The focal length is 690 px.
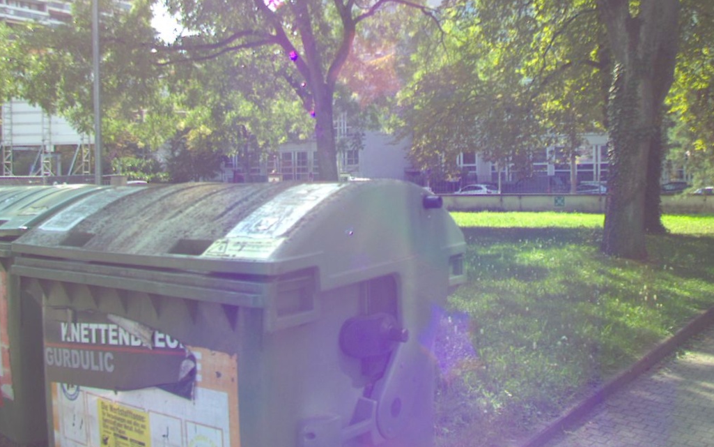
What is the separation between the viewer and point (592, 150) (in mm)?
54779

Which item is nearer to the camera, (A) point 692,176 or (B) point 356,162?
(B) point 356,162

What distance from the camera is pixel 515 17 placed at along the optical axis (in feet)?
65.4

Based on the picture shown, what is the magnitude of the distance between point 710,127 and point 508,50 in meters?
6.57

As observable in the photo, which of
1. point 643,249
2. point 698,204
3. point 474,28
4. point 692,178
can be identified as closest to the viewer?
point 643,249

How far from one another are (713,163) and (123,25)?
18.1 m

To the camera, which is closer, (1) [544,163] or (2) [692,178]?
(1) [544,163]

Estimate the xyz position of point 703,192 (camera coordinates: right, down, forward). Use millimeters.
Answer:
(13303, -1205, 27411)

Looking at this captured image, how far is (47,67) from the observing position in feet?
43.5

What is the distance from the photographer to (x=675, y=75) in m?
10.9

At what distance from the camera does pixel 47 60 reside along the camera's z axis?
44.5 ft

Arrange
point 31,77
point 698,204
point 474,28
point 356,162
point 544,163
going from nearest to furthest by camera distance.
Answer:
point 356,162 → point 31,77 → point 544,163 → point 474,28 → point 698,204

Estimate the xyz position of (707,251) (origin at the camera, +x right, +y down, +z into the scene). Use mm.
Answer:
(5660, 416, 11591)

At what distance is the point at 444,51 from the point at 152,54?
10394mm

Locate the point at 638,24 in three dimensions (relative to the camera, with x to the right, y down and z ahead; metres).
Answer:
(4.11, -2.85, 10.21)

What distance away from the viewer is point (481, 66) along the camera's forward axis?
69.3 feet

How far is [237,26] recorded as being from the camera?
56.9 ft

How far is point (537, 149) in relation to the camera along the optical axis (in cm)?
1691

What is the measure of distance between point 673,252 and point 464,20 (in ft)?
35.8

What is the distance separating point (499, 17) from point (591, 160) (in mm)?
40664

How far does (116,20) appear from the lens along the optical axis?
47.7 ft

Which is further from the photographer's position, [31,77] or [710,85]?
[710,85]

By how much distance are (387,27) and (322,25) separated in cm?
820
